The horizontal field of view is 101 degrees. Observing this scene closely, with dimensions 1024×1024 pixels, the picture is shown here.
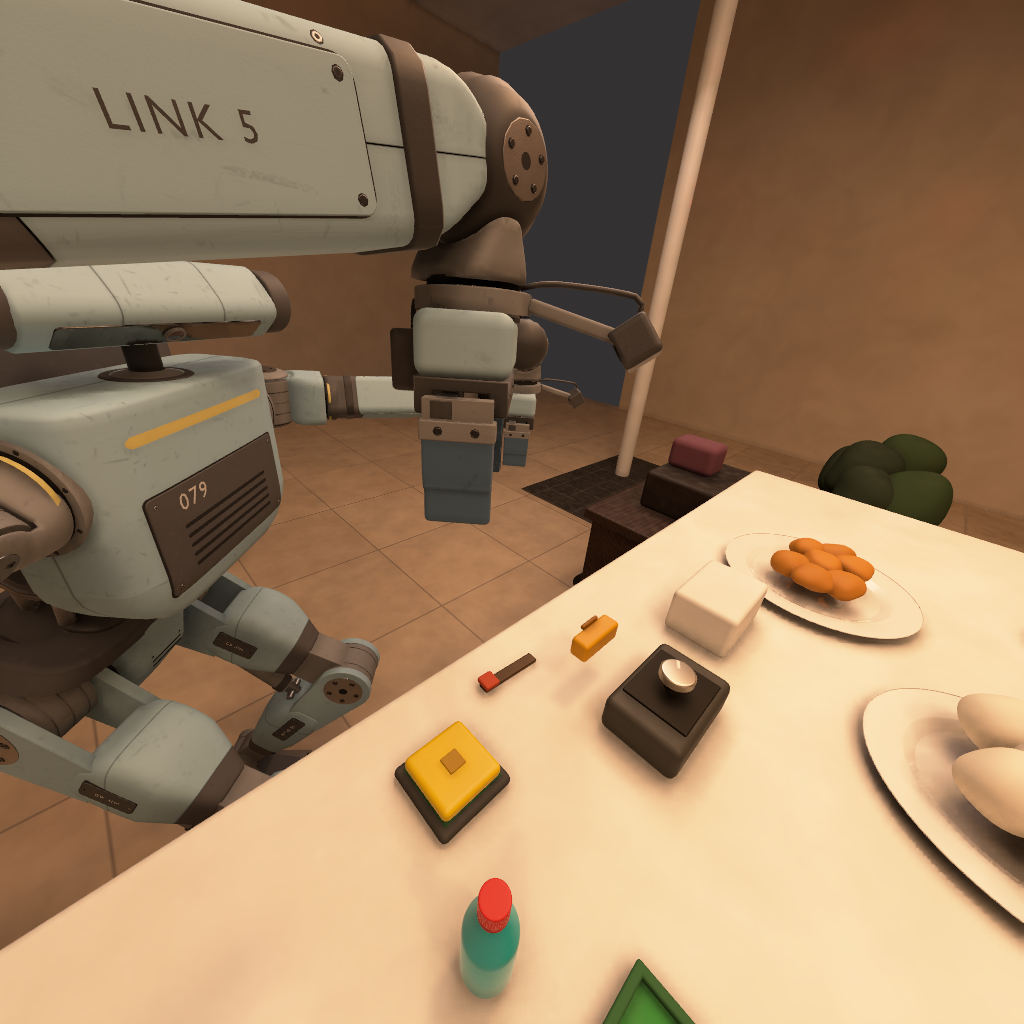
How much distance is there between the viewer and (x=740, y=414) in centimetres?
476.8

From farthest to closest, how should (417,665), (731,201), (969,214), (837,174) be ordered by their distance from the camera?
1. (731,201)
2. (837,174)
3. (969,214)
4. (417,665)

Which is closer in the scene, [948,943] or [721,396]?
[948,943]

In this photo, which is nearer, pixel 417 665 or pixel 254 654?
pixel 254 654

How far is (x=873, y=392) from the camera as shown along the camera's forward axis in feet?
12.826

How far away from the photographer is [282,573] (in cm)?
209.5

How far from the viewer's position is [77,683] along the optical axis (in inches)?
24.85

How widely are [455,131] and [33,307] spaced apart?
1.555ft

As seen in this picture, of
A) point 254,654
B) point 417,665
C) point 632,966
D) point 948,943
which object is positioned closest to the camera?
point 632,966

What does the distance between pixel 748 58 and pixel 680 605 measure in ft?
18.664

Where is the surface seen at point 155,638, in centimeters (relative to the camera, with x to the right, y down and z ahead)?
(-65.0, 23.1, 76.2)

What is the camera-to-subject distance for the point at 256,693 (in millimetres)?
1496

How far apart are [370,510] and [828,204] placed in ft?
15.748

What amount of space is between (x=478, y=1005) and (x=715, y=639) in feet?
1.948

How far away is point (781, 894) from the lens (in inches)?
18.28

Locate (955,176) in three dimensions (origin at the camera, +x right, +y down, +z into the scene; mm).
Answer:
(3424, -2590, 3227)

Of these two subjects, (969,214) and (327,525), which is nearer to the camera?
(327,525)

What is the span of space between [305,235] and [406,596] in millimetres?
1981

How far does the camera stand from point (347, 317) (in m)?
5.669

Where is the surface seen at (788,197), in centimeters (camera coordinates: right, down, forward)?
(261.6, -297.5, 395.5)

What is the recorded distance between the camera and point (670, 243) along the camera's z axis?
280.1 centimetres

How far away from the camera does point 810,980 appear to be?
40.6cm

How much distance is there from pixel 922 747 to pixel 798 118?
5.360 m
